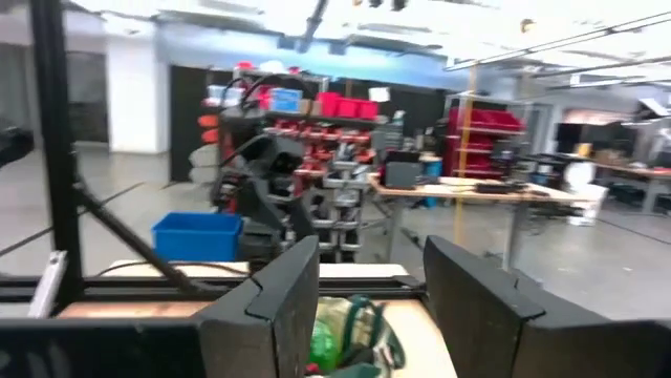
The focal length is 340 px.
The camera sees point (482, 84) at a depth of 5399 mm.
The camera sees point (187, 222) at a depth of 2498 mm.
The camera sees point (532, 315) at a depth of 58 mm.
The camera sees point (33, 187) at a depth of 4010 mm.
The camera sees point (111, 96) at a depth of 5135 mm.
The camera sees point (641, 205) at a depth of 5736 mm.
